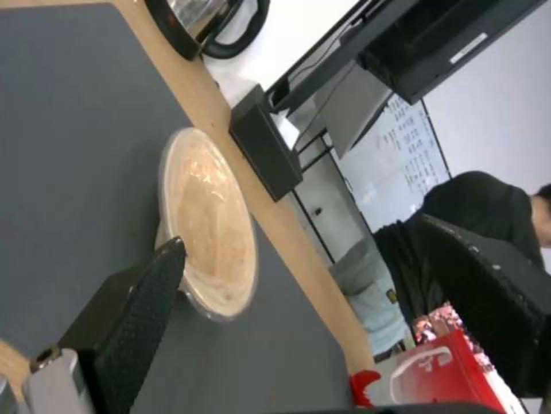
Let me know the depth of pixel (x=85, y=173).
(a) 26.5 cm
(b) 16.7 cm
(c) 42.3 cm

a

Please tell me the depth of pixel (x=508, y=301) as seen from the camera.
(a) 7.4 cm
(b) 14.4 cm
(c) 28.1 cm

a

Measure the straight-line distance from pixel (x=441, y=154) to pixel (x=85, y=173).
(a) 315.4 cm
(b) 223.2 cm

a

From this vantage point, how far off is pixel (x=115, y=206)?
(a) 28.0 cm
(b) 15.7 cm

a

Which one is more distant from the lens: pixel (x=211, y=241) or pixel (x=442, y=265)?
(a) pixel (x=211, y=241)
(b) pixel (x=442, y=265)

a

What is the direct line distance between pixel (x=211, y=241) and pixel (x=354, y=53)?
(a) 219.0 cm
(b) 37.6 cm
(c) 67.6 cm
(d) 121.7 cm

c

